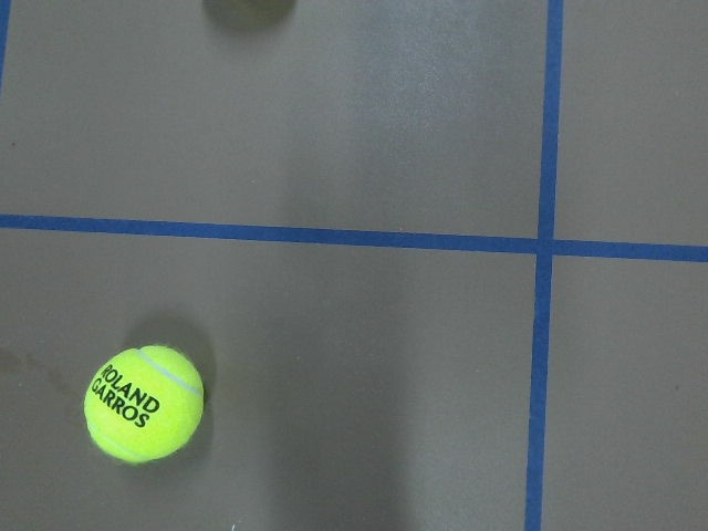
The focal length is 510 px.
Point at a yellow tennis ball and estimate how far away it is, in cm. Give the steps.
Location: (144, 401)
Opposite edges: (132, 348), (156, 458)
Apparent span = sqrt((156 - 132)**2 + (458 - 348)**2) = 113 px
Physical span ~ 6.7 cm
Distance from the camera = focal length * physical span / apparent span = 510 * 6.7 / 113 = 30.2 cm
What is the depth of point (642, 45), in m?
0.332
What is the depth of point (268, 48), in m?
0.359
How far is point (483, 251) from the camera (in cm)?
33.6
